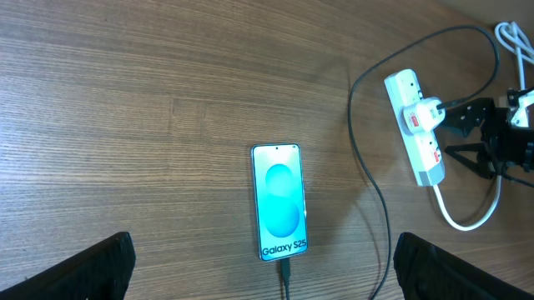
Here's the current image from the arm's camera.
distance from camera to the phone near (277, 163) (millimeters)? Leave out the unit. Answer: 355
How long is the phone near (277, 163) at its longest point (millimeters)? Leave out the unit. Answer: 145
